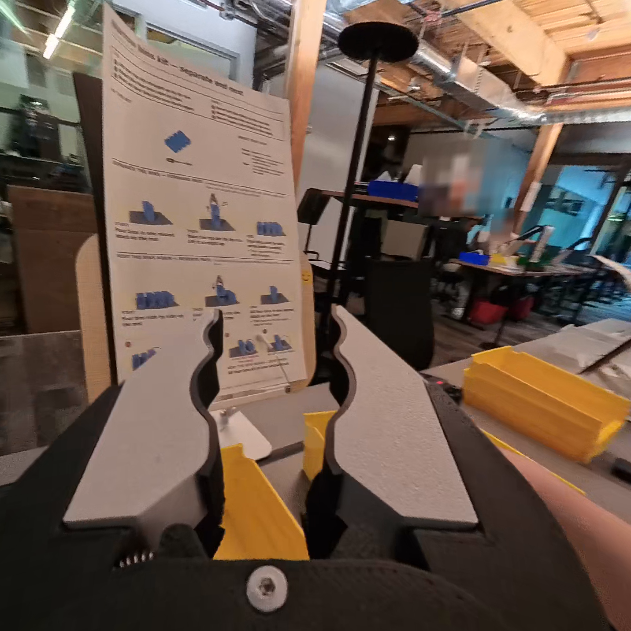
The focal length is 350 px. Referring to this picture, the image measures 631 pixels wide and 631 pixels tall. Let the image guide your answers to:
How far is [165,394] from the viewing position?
0.085 meters

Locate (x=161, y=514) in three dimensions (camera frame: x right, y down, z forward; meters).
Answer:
(-0.029, 0.037, 0.060)

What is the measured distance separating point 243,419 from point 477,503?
0.636m

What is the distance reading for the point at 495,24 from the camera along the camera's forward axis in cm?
432.2

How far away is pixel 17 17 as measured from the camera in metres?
4.461

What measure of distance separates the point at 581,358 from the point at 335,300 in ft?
5.532

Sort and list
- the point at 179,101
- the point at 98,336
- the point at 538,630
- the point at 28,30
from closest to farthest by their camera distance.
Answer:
the point at 538,630, the point at 98,336, the point at 179,101, the point at 28,30

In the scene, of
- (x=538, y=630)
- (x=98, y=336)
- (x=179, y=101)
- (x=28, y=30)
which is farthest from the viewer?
(x=28, y=30)

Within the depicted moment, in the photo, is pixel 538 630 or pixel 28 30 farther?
pixel 28 30

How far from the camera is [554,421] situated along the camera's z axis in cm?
81.6

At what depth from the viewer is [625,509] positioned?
0.659m

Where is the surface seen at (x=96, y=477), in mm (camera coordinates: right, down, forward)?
(-44, 32, 63)

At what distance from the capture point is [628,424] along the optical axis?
1.087 metres

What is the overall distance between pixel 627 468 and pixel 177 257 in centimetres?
99.3

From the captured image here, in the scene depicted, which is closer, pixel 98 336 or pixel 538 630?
pixel 538 630

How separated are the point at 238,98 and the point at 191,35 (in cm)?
389.1

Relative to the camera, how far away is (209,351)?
0.103m

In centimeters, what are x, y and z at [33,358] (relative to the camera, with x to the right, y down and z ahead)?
(-174.1, 26.9, 198.2)

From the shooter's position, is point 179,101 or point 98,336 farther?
point 179,101

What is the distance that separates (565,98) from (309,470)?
22.838 feet

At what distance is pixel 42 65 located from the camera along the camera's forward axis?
4.688 metres

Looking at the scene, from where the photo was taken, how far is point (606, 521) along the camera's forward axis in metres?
0.287

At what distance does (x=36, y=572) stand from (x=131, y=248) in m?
0.408
